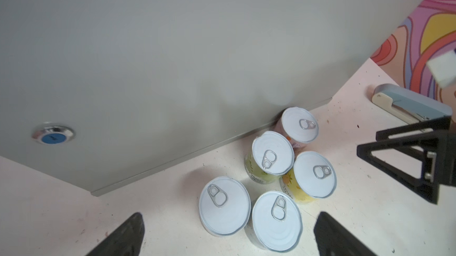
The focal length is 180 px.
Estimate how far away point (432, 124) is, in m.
0.229
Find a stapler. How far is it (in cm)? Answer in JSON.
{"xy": [413, 107], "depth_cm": 43.4}
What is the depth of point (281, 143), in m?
0.313
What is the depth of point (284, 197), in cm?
26.7
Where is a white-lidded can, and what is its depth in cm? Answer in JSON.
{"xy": [224, 198], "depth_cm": 25.6}
